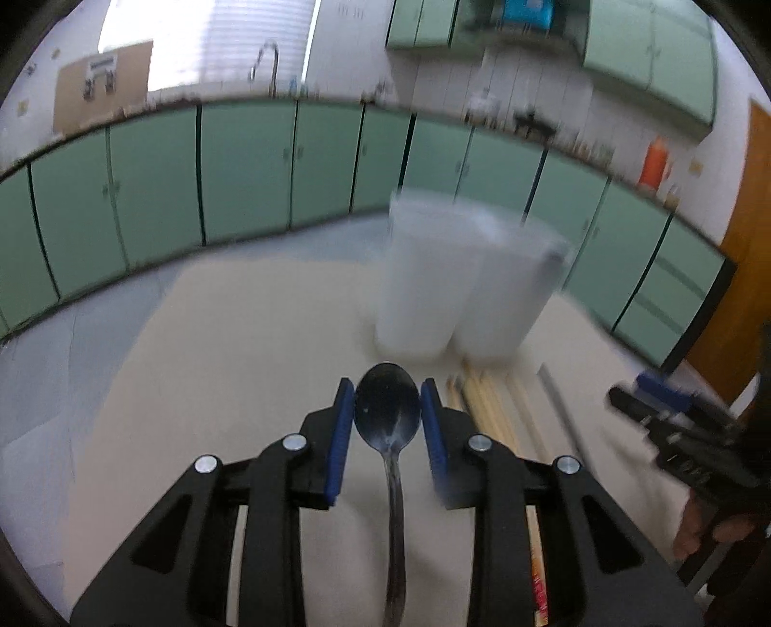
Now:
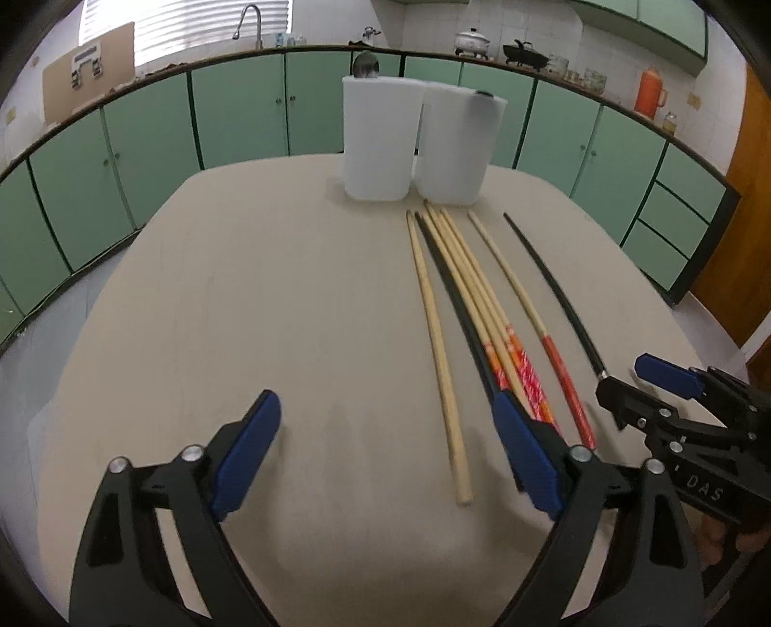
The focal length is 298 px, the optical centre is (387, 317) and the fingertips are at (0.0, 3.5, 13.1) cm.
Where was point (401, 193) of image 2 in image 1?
[439, 346]
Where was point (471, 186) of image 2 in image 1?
[513, 342]
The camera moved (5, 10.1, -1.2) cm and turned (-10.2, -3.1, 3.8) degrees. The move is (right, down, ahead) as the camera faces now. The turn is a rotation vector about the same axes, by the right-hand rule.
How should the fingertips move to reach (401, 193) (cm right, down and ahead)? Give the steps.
Same point in image 1: (439, 346)
Lens distortion: too large to triangulate
Depth by eye ≈ 27.4 cm
Right of the camera ≈ 1.4 cm
Down from the camera ≈ -12.1 cm
Offset = (right, down, depth) - fingertips = (1.4, -12.1, 27.4) - (0.0, 3.5, 13.1) = (1.4, -15.6, 14.3) cm
If I closed now, would that point be between the fingertips? no
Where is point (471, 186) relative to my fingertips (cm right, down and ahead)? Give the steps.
Same point in image 1: (513, 342)
Lens distortion: too large to triangulate
Depth by eye ≈ 26.8 cm
Right of the camera ≈ 8.5 cm
Down from the camera ≈ -13.0 cm
Offset = (right, down, depth) - fingertips = (8.5, -13.0, 26.8) - (0.0, 3.5, 13.1) = (8.5, -16.5, 13.7) cm
If I closed now, would that point be between the fingertips? no
